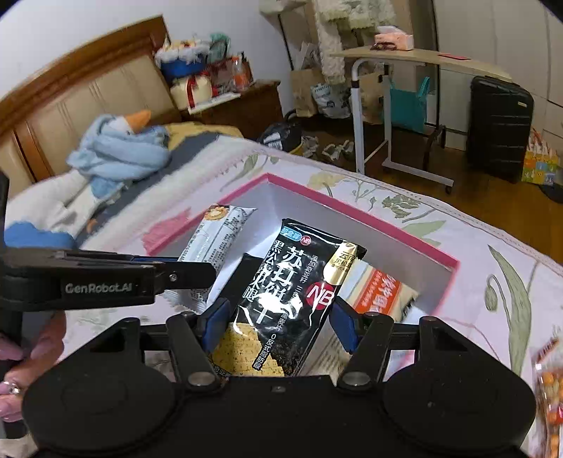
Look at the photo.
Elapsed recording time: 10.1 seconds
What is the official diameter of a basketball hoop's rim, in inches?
18 inches

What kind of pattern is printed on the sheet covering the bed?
Leaves and flowers

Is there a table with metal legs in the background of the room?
Yes, a table with metal legs stands in the background.

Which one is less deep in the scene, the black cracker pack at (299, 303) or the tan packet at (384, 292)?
The black cracker pack

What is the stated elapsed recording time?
10.1 seconds

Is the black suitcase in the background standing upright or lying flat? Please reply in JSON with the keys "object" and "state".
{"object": "black suitcase", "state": "upright"}

